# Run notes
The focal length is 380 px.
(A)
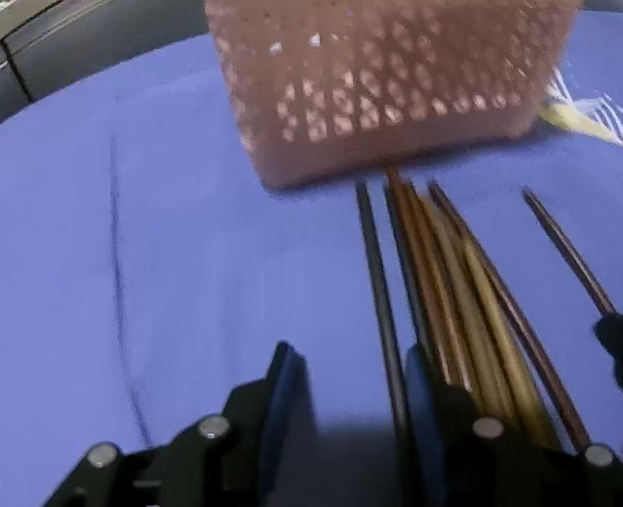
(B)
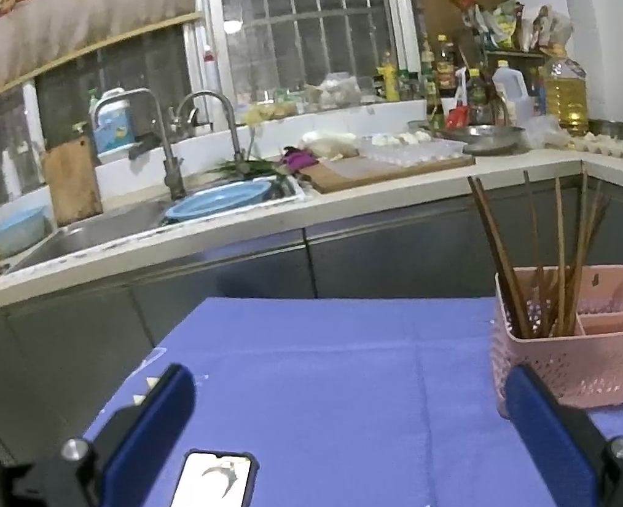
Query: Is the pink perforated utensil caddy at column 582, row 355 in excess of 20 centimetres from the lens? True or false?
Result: True
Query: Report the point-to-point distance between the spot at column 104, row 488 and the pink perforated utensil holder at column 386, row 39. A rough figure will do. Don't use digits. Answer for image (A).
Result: Fifteen centimetres
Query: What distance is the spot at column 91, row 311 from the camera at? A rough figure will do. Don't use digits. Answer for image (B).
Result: Seventy-one centimetres
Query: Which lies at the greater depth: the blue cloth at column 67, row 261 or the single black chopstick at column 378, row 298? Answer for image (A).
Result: The blue cloth
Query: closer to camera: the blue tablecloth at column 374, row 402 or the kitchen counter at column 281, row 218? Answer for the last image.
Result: The blue tablecloth
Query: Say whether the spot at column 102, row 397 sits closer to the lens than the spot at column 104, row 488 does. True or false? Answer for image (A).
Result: False
